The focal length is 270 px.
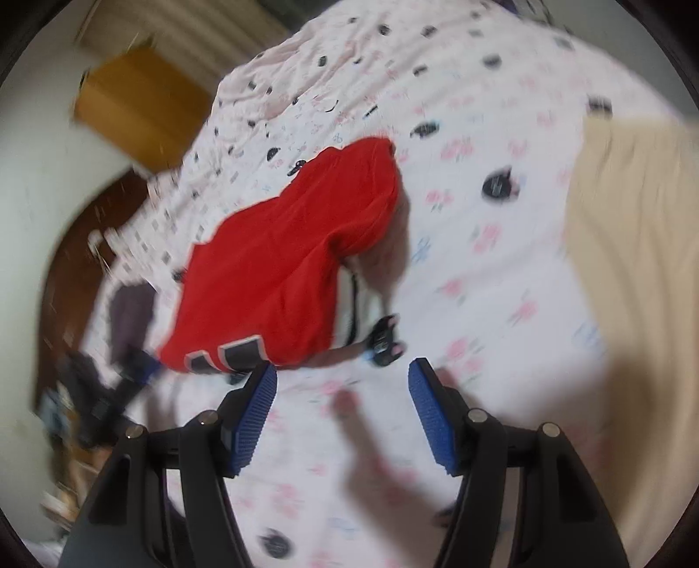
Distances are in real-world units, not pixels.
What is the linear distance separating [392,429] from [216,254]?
12.35 inches

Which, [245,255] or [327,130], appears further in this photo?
[327,130]

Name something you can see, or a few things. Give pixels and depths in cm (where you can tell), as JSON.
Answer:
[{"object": "red garment", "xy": [284, 266], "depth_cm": 23.3}, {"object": "dark garment", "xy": [131, 309], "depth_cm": 48.2}, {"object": "beige cloth", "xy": [634, 244]}]

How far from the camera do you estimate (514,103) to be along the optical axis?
163 millimetres

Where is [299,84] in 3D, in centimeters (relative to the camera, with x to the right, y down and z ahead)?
(-11.1, -54.6, 53.5)

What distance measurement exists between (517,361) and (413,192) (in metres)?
0.145

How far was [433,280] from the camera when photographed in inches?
6.14

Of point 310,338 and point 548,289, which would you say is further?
point 310,338

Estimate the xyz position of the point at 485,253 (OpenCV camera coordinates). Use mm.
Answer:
(83, -24, 141)

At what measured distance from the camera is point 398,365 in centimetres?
14.7

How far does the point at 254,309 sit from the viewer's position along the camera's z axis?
0.723 ft

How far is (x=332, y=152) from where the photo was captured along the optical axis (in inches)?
10.08

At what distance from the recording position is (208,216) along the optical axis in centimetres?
52.3

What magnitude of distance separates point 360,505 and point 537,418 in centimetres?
10.1

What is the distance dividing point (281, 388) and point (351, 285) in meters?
0.092

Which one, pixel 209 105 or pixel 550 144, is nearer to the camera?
pixel 550 144

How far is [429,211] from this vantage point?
0.178 metres

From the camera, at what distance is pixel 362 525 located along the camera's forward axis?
10.6 cm
